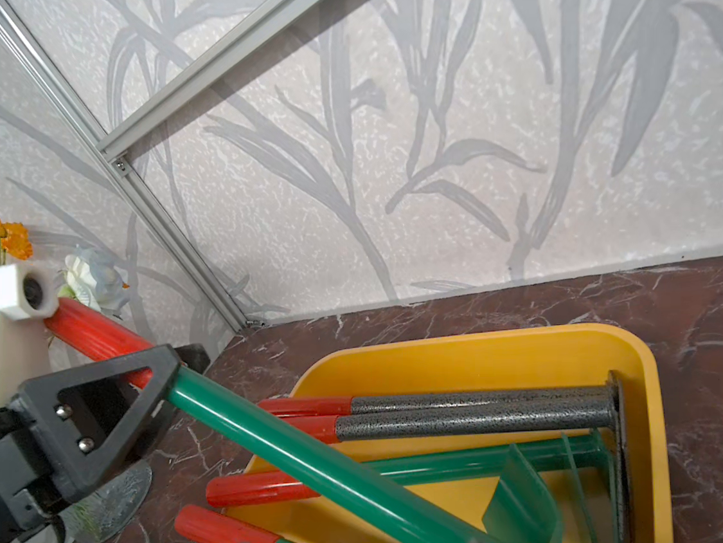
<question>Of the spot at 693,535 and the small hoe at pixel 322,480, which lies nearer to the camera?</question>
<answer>the small hoe at pixel 322,480</answer>
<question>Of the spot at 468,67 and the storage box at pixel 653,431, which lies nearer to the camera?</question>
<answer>the storage box at pixel 653,431</answer>
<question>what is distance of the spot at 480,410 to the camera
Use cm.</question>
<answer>35.8 centimetres</answer>
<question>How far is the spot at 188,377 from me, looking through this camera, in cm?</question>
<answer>25.2 centimetres</answer>
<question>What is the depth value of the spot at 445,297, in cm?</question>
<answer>61.5 centimetres</answer>
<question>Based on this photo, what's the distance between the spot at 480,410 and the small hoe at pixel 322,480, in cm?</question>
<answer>17.6 centimetres</answer>
